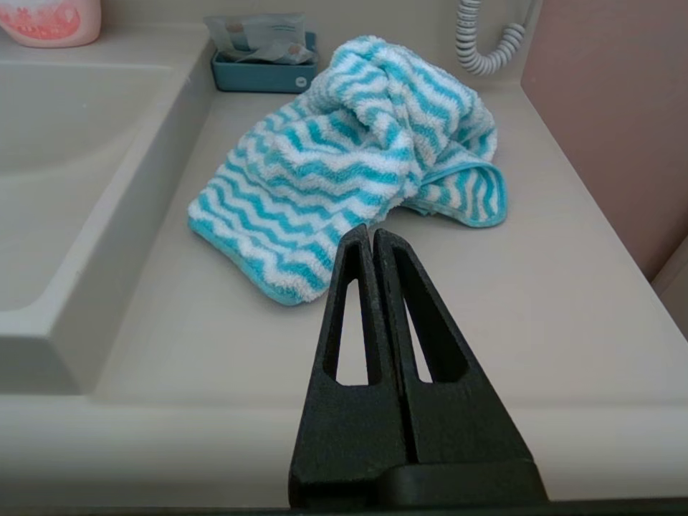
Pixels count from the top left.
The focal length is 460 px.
what depth is the turquoise-and-white zigzag towel at <355, 165> at
Use a full sentence. From the look of it, the turquoise-and-white zigzag towel at <355, 165> is 30.1cm from the camera.
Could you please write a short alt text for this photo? A black gripper points towards a crumpled cloth on a pale counter beside a sink basin.
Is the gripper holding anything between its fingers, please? No, the gripper's fingers are closed together with nothing held between them.
Which sits in front relative to the camera, the beige counter at <527, 308> or pixel <183, 446>? Use a full sentence. In the depth comparison of the beige counter at <527, 308> and pixel <183, 446>, the closer one is pixel <183, 446>.
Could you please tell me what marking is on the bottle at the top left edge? The part of the bottle in view has a pinkish-red printed design on it.
Distance, the beige counter at <527, 308> to the turquoise-and-white zigzag towel at <355, 165>? Use a full sentence. The straight-line distance between the beige counter at <527, 308> and the turquoise-and-white zigzag towel at <355, 165> is 15.6cm.
